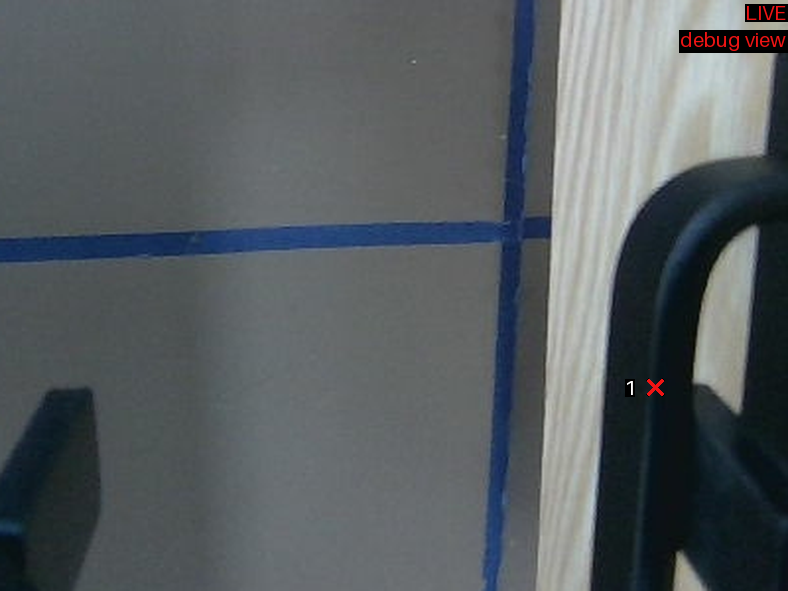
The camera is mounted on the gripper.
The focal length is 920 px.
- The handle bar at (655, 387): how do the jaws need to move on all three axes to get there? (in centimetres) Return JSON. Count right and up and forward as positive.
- {"right_cm": 3.8, "up_cm": 1.7, "forward_cm": -2.7}
